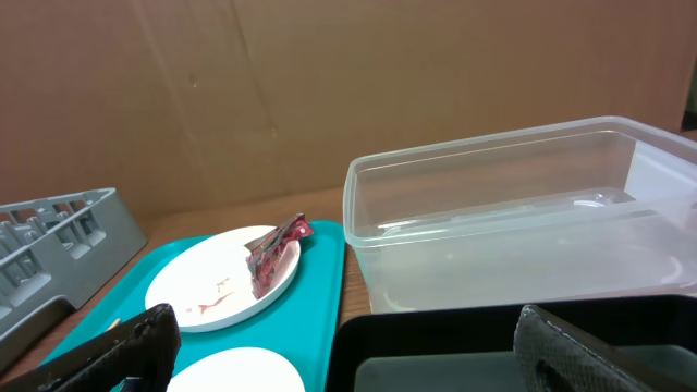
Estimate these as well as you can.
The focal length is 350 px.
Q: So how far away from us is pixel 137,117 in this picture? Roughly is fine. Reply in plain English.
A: Along the camera's viewing axis, pixel 137,117 is 60 cm out.
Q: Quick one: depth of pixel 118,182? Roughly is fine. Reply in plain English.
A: The distance from the camera to pixel 118,182 comes out to 66 cm.
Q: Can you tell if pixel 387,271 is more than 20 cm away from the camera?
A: Yes
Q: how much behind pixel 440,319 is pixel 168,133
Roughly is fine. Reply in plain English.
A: Taking pixel 440,319 as the reference, pixel 168,133 is farther away by 33 cm.
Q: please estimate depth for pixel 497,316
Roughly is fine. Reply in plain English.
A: The range from the camera to pixel 497,316 is 27 cm.
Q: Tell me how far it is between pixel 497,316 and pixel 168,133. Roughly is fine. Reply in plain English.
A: Between pixel 497,316 and pixel 168,133, the distance is 58 cm.
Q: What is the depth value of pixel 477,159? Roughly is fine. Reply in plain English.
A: Pixel 477,159 is at a depth of 43 cm.
